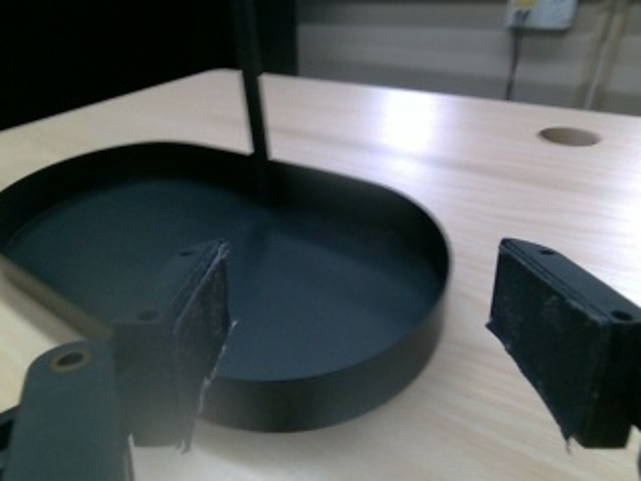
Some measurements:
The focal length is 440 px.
Operator: How far off is the point at (499, 73) from whoever took this picture?
Robot: 137.1 cm
Operator: How far from the camera would you say the point at (249, 95) is?
Robot: 26.2 cm
Operator: I'd like the distance from the camera to the point at (9, 337).
Robot: 21.1 cm
Operator: I'm trying to figure out how much farther back the point at (53, 125) is than the point at (237, 147). Any idea?
Robot: 8.8 cm
